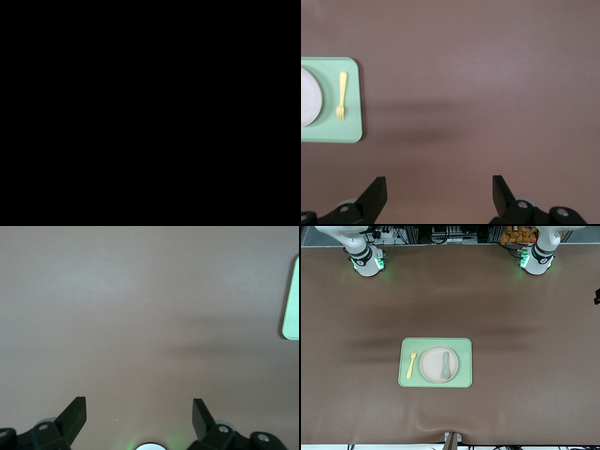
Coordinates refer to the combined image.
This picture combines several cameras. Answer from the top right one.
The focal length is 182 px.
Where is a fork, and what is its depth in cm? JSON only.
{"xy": [342, 95], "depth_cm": 55.8}
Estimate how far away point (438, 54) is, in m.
0.526
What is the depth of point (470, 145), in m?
0.567
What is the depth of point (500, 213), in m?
0.120
